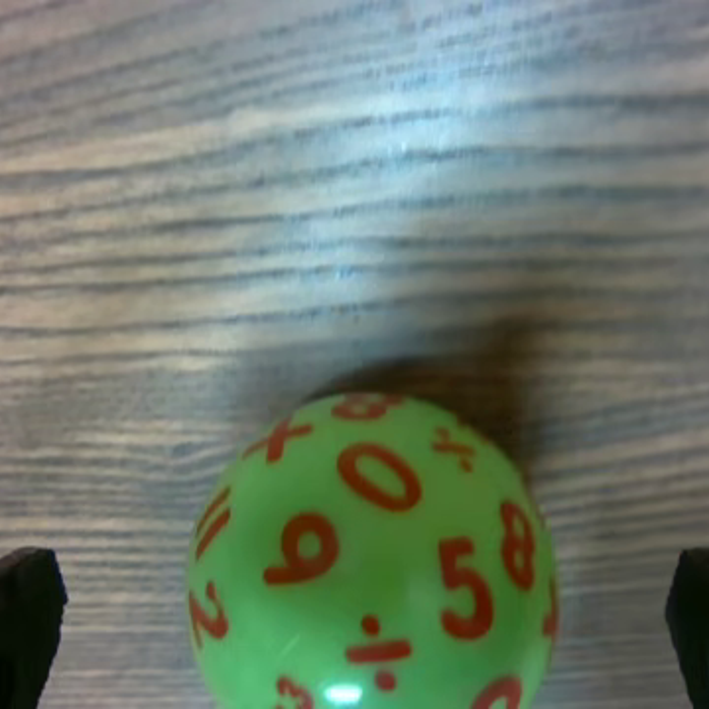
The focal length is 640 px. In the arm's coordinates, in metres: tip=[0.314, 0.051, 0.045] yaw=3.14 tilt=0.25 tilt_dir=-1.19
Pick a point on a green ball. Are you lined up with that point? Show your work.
Green ball: pixel (373, 597)
Spot straight below the gripper: (355, 586)
Offset right in the picture ≈ 0.004 m
Offset up in the picture ≈ 0.004 m
Picture right, in the arm's axes = (cos(yaw), sin(yaw)) = (cos(3.14), sin(3.14)) = (-1.000, 0.002)
Picture up, in the arm's axes = (-sin(yaw), cos(yaw)) = (-0.002, -1.000)
Move = offset right × picture right + offset up × picture up = 0.004 × (-1.000, 0.002) + 0.004 × (-0.002, -1.000) = (-0.004, -0.004) m
Target = tip + move = (0.314, 0.051) + (-0.004, -0.004) = (0.310, 0.047) m
Distance to move = √((-0.004)² + (-0.004)²) = 0.006 m
Lined up (within 0.02 m)? 0.006 < 0.02, so yes
